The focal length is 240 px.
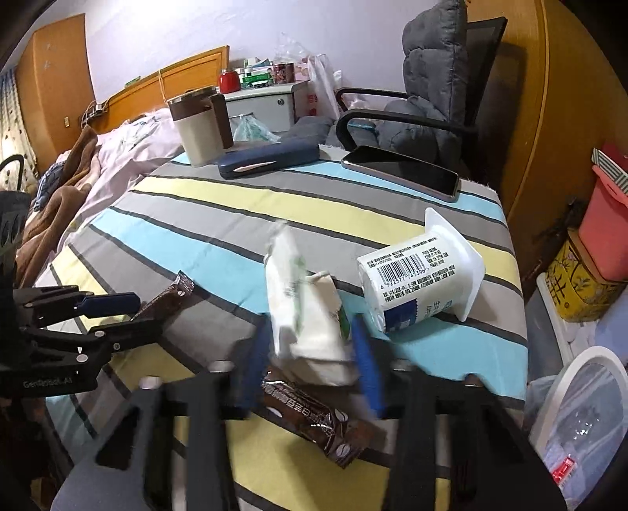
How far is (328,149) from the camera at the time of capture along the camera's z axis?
35.2 centimetres

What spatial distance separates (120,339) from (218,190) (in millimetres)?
229

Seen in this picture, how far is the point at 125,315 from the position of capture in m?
0.16

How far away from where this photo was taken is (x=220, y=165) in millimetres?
303

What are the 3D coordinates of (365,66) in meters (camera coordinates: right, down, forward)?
(0.260, -0.873, 0.808)

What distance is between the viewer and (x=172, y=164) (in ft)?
1.29

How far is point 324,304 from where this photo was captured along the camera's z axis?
119 millimetres

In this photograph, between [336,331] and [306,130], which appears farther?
[306,130]

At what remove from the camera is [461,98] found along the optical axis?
0.30 m

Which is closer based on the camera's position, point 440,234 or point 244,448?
point 244,448

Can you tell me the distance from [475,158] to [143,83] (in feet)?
5.67

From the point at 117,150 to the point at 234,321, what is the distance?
3.652 ft

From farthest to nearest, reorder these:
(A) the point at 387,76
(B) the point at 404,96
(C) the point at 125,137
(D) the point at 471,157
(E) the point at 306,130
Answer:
(A) the point at 387,76, (C) the point at 125,137, (B) the point at 404,96, (E) the point at 306,130, (D) the point at 471,157

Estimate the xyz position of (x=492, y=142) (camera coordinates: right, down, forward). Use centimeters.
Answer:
(48.5, -31.0, 43.8)

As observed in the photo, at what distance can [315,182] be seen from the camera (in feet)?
0.93

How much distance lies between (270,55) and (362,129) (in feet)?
2.49

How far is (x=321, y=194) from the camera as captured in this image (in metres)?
0.26

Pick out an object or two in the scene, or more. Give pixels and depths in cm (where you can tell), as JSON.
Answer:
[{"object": "white-rimmed bin", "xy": [581, 413]}, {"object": "phone", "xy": [404, 173], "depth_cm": 28.0}, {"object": "grey chair", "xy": [432, 87], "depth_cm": 35.0}, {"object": "dark blue case", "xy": [267, 159], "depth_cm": 30.8}, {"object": "crumpled white bag", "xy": [306, 315], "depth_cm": 11.7}, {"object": "red tub", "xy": [605, 232]}]
